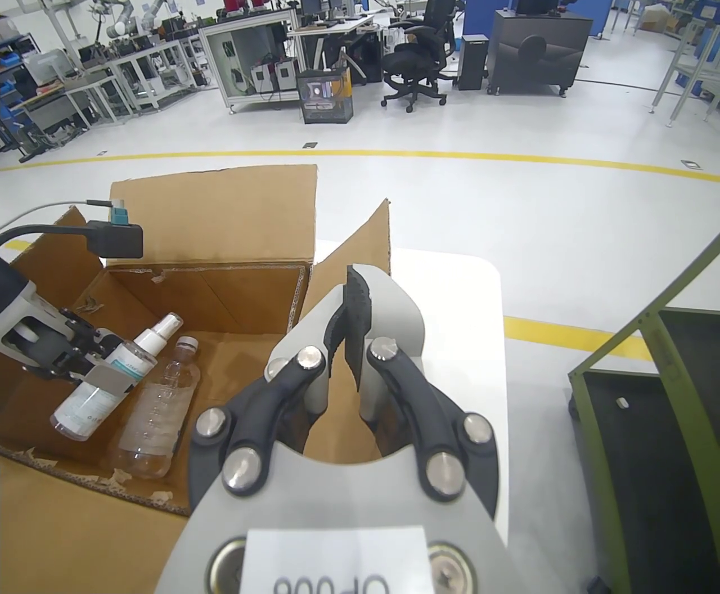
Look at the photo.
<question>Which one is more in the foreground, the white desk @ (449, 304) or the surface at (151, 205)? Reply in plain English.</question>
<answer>Of the surface at (151, 205) and the white desk @ (449, 304), the one nearer the lens is the surface at (151, 205).</answer>
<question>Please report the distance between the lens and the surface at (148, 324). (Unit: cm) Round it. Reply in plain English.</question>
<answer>In camera coordinates, the surface at (148, 324) has a depth of 41 centimeters.</answer>
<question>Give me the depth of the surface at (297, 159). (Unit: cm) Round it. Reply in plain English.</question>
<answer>The surface at (297, 159) is at a depth of 221 centimeters.</answer>
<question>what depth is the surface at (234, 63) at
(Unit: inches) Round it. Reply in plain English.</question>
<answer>The surface at (234, 63) sits 112 inches from the camera.</answer>
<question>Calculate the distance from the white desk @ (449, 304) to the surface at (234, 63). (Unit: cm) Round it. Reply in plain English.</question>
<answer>The vector from the white desk @ (449, 304) to the surface at (234, 63) has a length of 376 centimeters.</answer>
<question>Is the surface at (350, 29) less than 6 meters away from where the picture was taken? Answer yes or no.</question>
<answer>Yes</answer>
